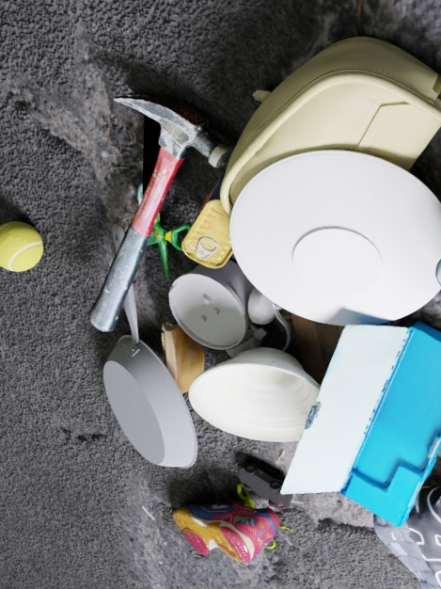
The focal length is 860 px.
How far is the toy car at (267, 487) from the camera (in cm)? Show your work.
Opposite edges: (240, 464), (290, 504)
Real size ≈ 9.1 cm
Size in pixels = sqrt((290 - 240)^2 + (504 - 464)^2) = 64 px
Depth = focal length * real size / size in pixels = 860 * 9.1 / 64 = 122.3 cm
